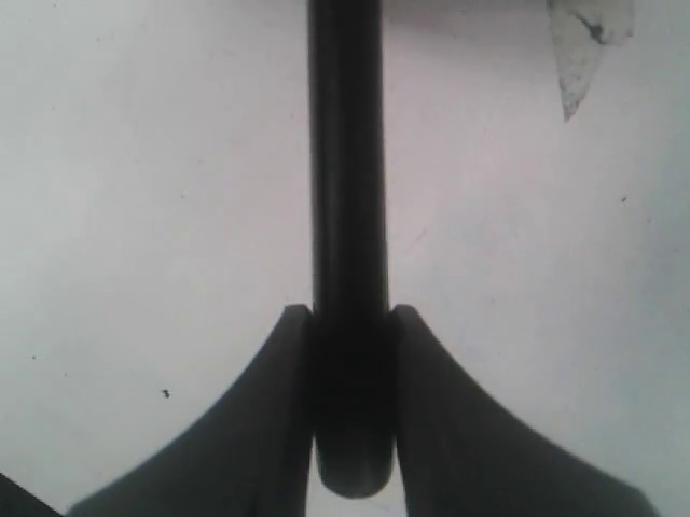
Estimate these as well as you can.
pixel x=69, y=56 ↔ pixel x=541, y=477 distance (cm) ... 15
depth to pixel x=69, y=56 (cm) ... 15
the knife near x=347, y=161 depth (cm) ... 11
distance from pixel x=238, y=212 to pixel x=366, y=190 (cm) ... 6
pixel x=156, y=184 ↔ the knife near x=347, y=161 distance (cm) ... 8
